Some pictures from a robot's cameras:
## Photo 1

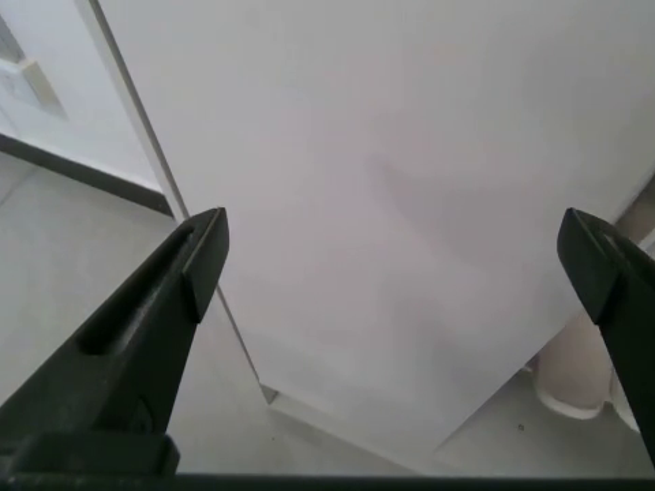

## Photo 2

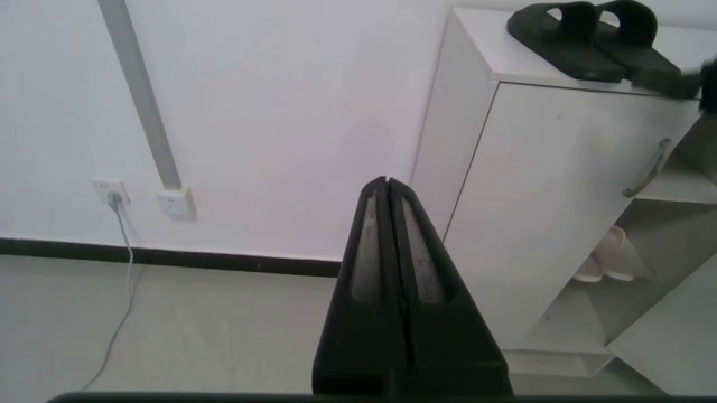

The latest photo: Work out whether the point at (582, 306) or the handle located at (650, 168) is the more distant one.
point at (582, 306)
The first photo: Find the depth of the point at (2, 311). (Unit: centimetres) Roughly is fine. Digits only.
88
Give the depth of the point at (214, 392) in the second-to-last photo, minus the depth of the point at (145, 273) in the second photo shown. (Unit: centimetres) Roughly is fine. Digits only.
-23
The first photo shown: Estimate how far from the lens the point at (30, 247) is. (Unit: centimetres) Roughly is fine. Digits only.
96
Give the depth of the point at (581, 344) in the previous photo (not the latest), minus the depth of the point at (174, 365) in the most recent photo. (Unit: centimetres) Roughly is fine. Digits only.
-41
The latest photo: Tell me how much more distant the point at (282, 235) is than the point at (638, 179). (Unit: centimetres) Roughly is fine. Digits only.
48
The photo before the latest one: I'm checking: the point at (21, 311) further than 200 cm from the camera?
no
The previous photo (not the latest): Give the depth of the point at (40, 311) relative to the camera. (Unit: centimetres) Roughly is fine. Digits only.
88
